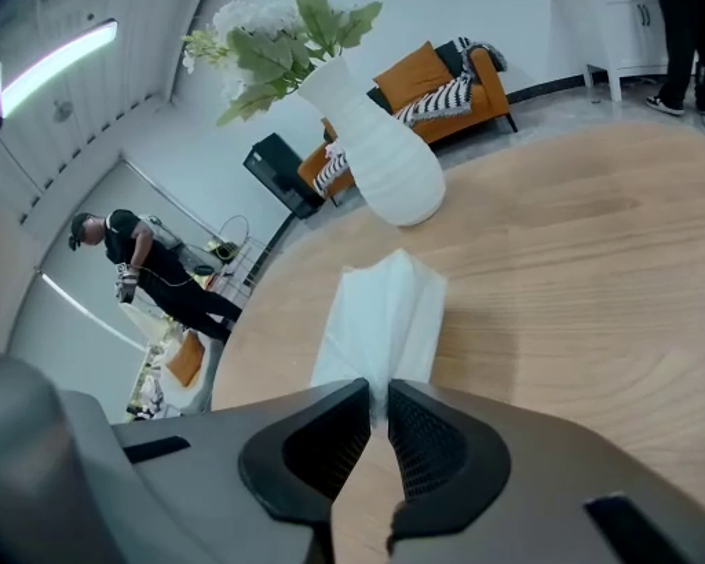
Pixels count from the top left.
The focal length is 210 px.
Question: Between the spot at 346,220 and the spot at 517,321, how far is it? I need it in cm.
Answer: ~34.9cm

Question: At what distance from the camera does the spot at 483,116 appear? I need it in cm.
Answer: ~80.8cm

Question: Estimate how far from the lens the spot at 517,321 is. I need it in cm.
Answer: ~11.4cm

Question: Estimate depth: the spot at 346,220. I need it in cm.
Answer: ~40.5cm

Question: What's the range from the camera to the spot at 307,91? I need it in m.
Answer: ~0.152m

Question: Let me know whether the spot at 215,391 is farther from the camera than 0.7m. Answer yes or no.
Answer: no

